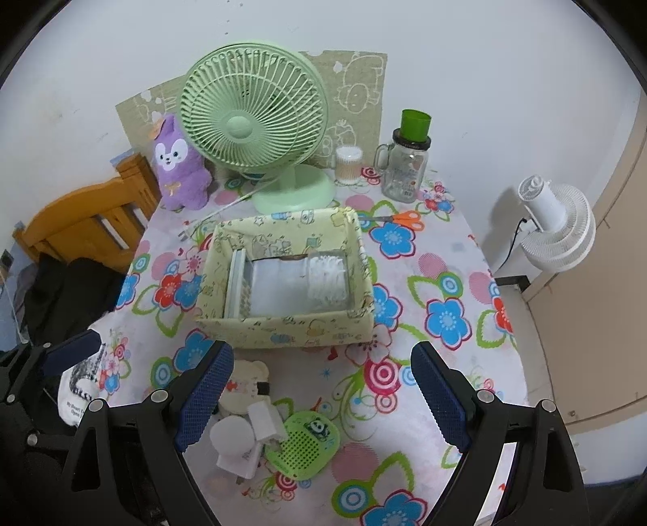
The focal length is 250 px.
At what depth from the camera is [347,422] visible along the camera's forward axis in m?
0.266

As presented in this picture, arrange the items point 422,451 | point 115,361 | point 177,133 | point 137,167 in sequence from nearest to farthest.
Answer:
point 422,451, point 115,361, point 177,133, point 137,167

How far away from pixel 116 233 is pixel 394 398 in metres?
0.888

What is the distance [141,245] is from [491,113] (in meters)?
0.875

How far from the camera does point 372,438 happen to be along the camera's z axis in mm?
253

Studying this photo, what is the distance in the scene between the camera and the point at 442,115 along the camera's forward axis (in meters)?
0.429

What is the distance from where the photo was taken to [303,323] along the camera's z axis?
24.3cm

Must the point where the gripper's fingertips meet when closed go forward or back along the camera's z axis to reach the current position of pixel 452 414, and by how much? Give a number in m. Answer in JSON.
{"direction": "back", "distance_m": 0.062}

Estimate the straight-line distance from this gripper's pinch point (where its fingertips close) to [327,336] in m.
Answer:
0.154

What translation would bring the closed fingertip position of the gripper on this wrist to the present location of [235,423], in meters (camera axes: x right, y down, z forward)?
(-0.096, 0.126, 0.101)

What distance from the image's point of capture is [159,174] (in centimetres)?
41.7

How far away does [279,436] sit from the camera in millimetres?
229

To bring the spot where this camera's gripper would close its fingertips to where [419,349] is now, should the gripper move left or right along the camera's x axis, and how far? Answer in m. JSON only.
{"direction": "right", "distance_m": 0.042}

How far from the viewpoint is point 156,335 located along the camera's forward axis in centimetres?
33.0

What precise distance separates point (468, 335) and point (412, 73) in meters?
0.500

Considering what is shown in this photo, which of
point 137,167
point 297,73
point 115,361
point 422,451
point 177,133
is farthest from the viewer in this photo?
point 137,167

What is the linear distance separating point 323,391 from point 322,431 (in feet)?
0.173

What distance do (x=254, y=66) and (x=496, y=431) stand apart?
1.121 ft

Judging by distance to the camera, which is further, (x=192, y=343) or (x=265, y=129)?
(x=192, y=343)

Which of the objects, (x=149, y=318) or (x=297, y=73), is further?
(x=149, y=318)

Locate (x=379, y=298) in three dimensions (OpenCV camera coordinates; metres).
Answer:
(0.085, 0.032, 0.357)

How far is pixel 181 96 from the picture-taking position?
0.229 meters

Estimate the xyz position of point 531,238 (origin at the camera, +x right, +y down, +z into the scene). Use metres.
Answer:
(0.607, -0.112, 0.522)

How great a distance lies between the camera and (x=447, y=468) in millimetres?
217

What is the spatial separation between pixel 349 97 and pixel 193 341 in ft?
1.728

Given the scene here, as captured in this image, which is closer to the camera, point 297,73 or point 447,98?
point 297,73

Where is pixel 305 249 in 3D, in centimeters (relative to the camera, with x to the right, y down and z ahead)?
(-2.3, -4.1, 36.8)
